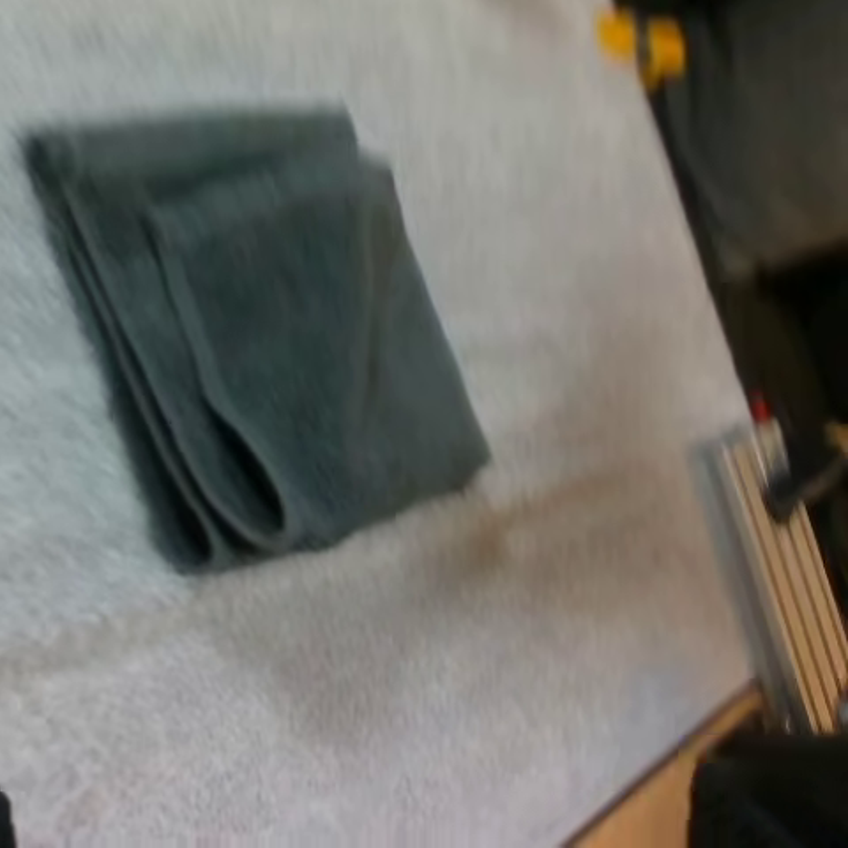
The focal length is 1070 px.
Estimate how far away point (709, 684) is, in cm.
49.1
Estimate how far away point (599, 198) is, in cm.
51.7
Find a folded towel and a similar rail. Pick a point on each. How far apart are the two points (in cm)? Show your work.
Folded towel: pixel (267, 354), depth ≈ 33.8 cm
Similar rail: pixel (778, 566), depth ≈ 52.8 cm
Gap in the image plane ≈ 25.7 cm
Depth gap = 52.8 - 33.8 = 19.0 cm
Total distance = sqrt(gap in the image plane^2 + depth gap^2) = sqrt(25.7^2 + 19.0^2) = 32.0 cm
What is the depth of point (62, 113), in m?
0.31
